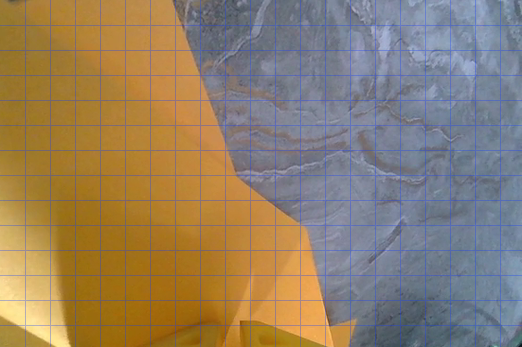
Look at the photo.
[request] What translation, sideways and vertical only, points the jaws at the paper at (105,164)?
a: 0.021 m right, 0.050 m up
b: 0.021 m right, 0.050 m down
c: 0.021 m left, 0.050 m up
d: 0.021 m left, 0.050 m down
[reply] c: 0.021 m left, 0.050 m up
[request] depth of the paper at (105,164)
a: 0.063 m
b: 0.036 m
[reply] a: 0.063 m
